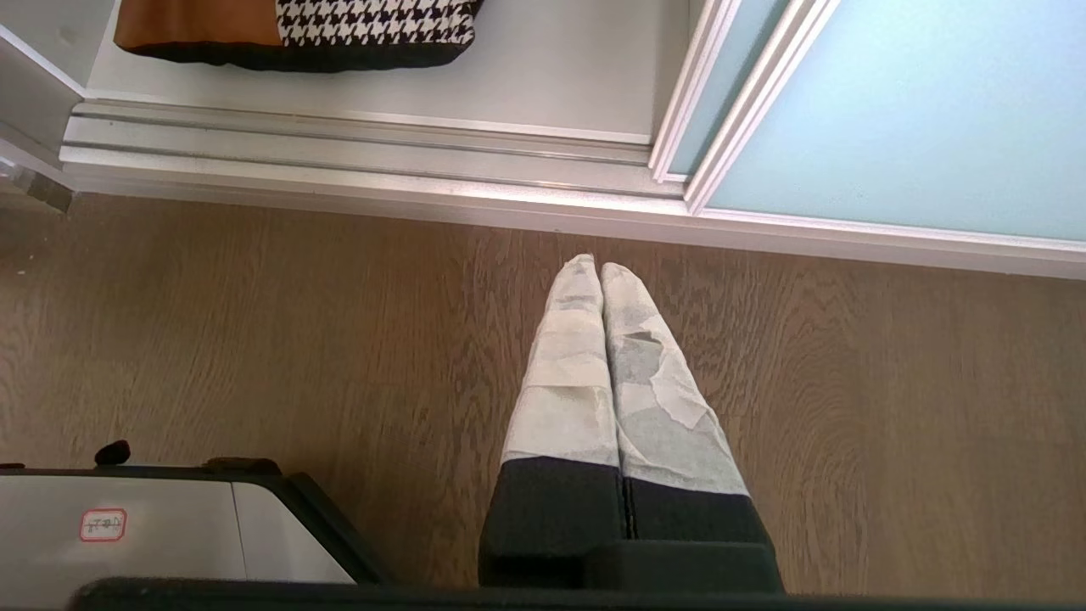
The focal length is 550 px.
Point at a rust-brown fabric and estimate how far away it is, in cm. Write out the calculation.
Location: (216, 28)
Edge pixels: (117, 25), (277, 25)
Apparent span = 277 − 117 = 160 px
True span ≈ 17.4 cm
Distance = focal length × true span ÷ apparent span = 550 × 17.4 ÷ 160 = 59.8 cm
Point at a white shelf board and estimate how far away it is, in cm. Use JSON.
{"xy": [563, 73], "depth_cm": 68.9}
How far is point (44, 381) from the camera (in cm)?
66.9
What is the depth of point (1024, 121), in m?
0.437
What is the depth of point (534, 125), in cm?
67.7
